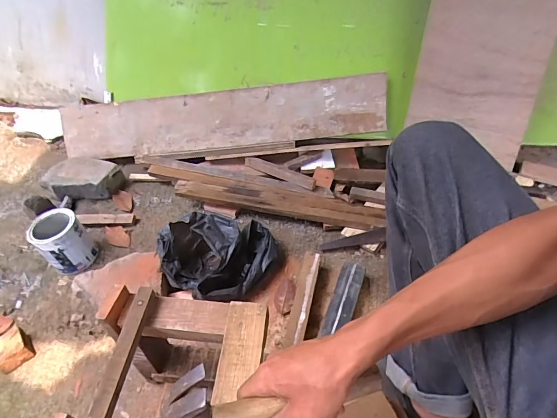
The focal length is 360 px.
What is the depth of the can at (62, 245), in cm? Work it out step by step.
Endpoints: (39, 215), (89, 267)
Real span ≈ 17.8 cm
Span in the image = √((89 − 39)² + (267 − 215)²) = 72 px
Depth = focal length × real span ÷ span in the image = 360 × 17.8 ÷ 72 = 89.0 cm
